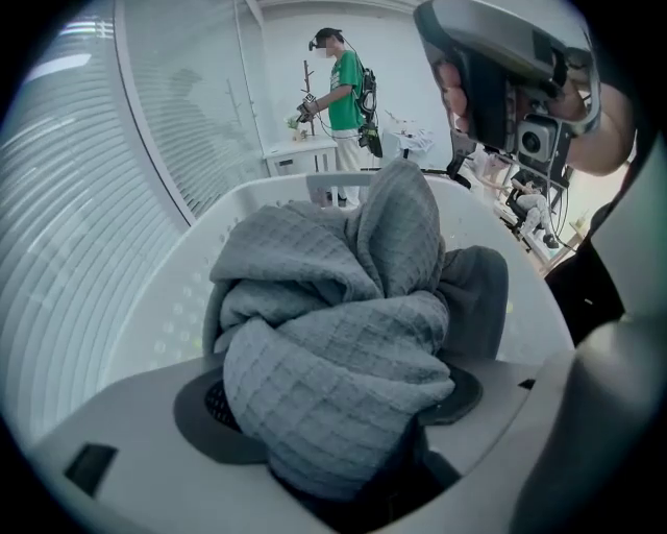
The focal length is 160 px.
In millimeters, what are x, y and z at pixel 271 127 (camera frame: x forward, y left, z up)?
(1274, 661, 1499)

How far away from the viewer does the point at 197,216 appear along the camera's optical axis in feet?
1.315

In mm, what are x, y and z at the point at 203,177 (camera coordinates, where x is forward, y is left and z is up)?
(416, 459, 321)

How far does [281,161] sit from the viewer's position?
113.3cm

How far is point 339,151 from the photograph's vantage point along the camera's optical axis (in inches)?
50.68

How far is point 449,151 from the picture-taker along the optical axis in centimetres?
188.7

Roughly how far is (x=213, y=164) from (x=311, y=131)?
6.086 ft

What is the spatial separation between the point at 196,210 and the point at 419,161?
300.3 centimetres

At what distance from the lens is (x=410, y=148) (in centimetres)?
182.4

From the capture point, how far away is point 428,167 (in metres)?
2.198

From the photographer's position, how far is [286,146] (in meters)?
1.169

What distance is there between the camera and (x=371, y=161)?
234.6cm

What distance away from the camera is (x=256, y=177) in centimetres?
92.7

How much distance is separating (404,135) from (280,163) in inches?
76.29

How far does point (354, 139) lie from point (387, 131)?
128.3 cm

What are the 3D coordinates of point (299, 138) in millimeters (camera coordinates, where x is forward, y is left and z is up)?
(1271, 336, 1286)

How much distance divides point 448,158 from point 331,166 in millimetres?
2309
